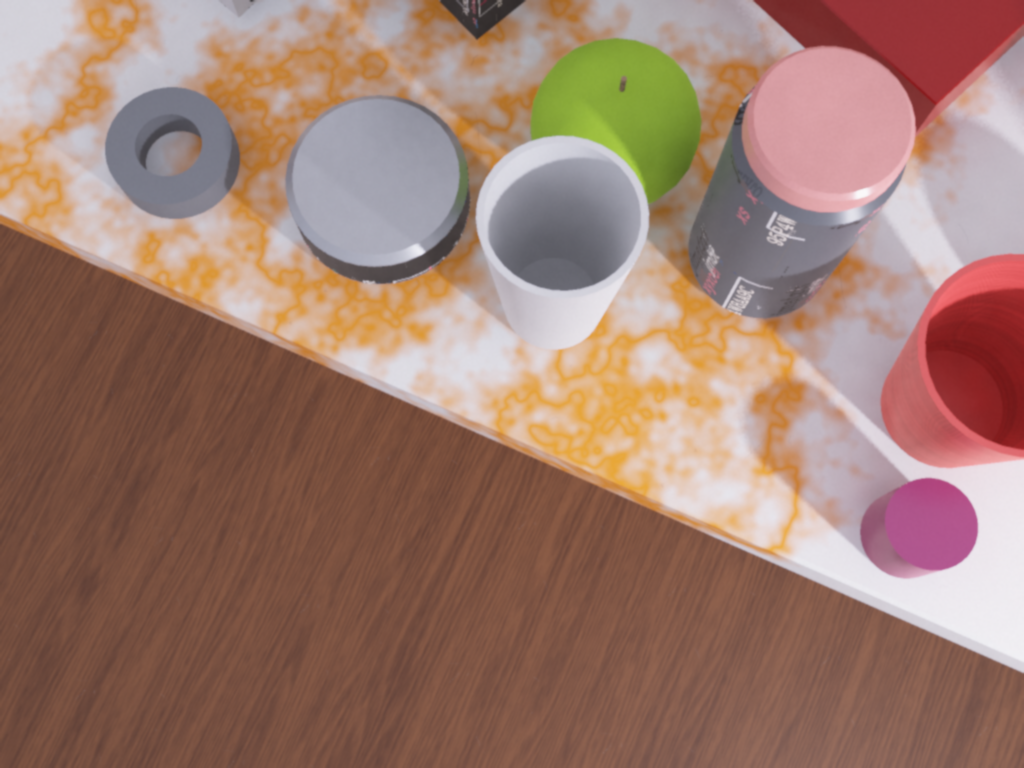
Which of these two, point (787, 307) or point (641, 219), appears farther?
point (787, 307)

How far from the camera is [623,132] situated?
0.548 metres

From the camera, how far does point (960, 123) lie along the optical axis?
62.5cm

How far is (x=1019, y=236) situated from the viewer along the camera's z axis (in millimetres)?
611

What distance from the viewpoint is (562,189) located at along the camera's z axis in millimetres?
538

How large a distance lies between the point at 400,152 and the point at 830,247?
0.665 feet

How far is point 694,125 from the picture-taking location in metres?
0.566

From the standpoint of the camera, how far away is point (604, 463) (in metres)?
0.584

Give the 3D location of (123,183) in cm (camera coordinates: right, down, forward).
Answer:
(-18.4, -9.5, 59.7)

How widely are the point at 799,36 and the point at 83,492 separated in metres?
0.880

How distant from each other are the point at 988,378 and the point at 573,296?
227mm

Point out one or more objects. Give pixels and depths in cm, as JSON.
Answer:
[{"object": "can", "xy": [379, 189], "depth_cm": 57.9}, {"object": "cup", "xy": [560, 235], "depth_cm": 58.0}]

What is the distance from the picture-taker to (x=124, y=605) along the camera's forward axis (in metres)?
1.216

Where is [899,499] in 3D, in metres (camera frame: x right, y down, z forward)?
(0.166, 0.050, 0.540)

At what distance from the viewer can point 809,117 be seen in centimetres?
46.5

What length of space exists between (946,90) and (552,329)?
0.712 ft

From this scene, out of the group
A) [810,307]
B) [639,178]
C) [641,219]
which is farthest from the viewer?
[810,307]
